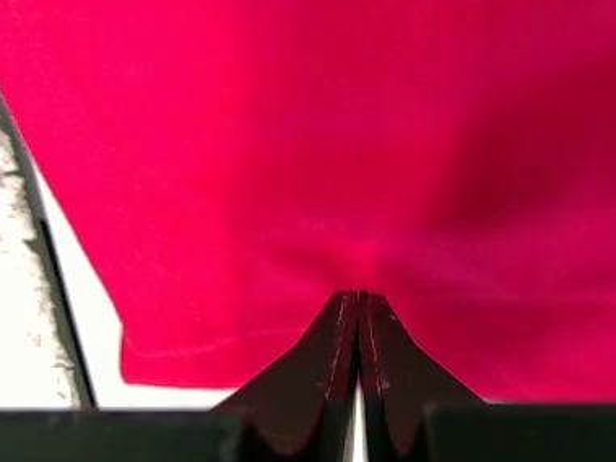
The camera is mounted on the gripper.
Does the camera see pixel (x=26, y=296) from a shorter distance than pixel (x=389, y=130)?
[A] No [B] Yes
[A]

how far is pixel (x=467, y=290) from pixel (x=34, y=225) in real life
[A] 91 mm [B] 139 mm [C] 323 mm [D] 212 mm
[B]

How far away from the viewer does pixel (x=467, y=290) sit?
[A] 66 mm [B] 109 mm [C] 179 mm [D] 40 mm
[C]

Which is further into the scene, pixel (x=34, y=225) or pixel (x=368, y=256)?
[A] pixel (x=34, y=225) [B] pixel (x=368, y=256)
[A]

